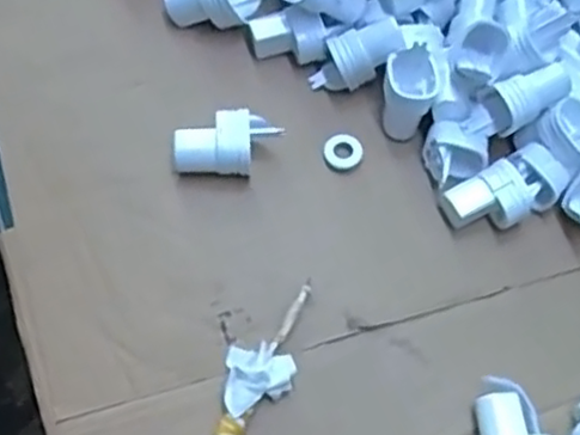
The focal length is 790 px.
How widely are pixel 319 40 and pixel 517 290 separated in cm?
19.3

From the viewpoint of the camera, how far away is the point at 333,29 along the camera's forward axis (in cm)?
49.4

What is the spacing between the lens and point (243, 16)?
493 mm

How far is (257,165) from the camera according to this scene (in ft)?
1.532

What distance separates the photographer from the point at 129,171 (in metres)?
0.455

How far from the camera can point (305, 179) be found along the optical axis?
466 mm

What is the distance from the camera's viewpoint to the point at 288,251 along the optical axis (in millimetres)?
443

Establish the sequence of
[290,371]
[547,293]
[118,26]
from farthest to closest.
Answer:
[118,26]
[547,293]
[290,371]

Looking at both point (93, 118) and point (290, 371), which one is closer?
point (290, 371)

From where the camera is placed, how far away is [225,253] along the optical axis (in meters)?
0.440

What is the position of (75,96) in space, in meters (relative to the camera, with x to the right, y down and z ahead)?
(-0.129, -0.073, 0.481)

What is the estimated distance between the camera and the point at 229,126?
448 millimetres

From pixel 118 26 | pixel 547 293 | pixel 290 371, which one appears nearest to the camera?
pixel 290 371

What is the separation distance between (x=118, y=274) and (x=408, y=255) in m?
0.163

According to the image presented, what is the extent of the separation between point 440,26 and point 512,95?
0.080 meters

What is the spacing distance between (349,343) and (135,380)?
115 millimetres

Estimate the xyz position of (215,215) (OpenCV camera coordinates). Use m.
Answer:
(-0.042, -0.001, 0.452)

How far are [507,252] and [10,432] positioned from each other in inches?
32.90

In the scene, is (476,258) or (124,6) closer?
(476,258)

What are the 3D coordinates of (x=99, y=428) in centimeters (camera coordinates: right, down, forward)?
(-9.5, 10.6, 40.0)

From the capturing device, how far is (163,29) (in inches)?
19.71

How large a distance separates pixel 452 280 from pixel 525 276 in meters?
0.045

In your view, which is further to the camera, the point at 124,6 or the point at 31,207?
the point at 124,6
